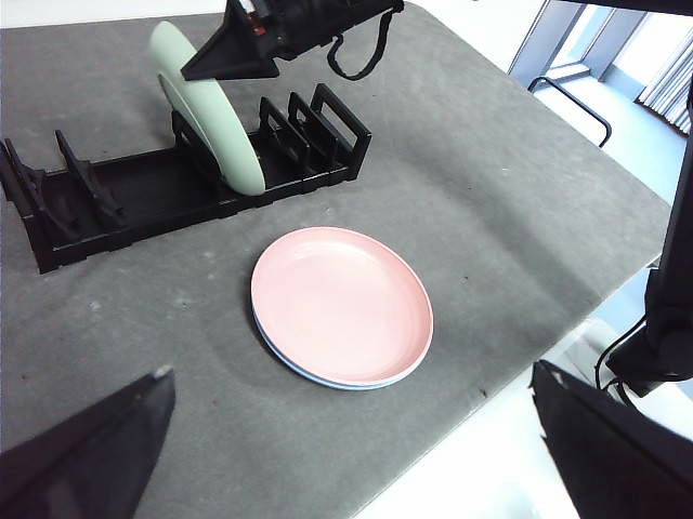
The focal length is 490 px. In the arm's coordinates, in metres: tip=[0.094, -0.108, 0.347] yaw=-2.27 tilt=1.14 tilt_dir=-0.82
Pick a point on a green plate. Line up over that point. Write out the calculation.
Green plate: at (206, 108)
Where the gripper would land: below the picture
Error right in the picture ≈ -0.104 m
Error up in the picture ≈ 0.357 m
Picture right, in the arm's axes = (cos(yaw), sin(yaw)) = (cos(-2.27), sin(-2.27)) = (-0.644, -0.765)
Picture up, in the arm's axes = (-sin(yaw), cos(yaw)) = (0.765, -0.644)
Move = error right × picture right + error up × picture up = -0.104 × (-0.644, -0.765) + 0.357 × (0.765, -0.644) = (0.340, -0.150) m
New position = tip + move = (0.094, -0.108) + (0.340, -0.150) = (0.434, -0.258) m
Length of the move = √(0.340² + (-0.150)²) = 0.372 m
Lined up before moving (within 0.02 m)? 0.372 ≥ 0.02, so no
